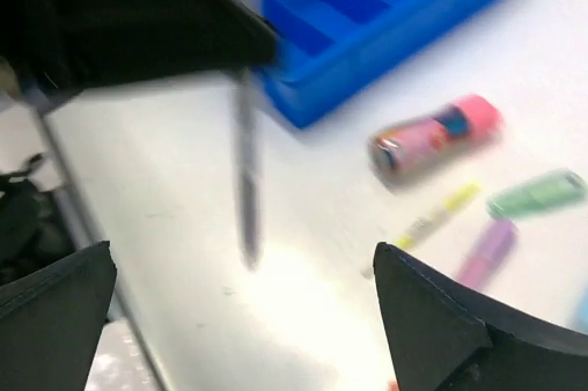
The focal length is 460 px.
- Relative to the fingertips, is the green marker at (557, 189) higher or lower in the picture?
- The green marker at (557, 189) is higher in the picture.
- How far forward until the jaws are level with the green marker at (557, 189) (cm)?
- 19.0 cm from the fingertips.
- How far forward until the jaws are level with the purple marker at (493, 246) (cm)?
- 13.7 cm from the fingertips.
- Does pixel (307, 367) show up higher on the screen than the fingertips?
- No.
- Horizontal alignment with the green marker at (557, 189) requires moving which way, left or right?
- My answer: right.
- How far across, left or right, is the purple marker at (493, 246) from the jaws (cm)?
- 20.6 cm to the right, approximately.
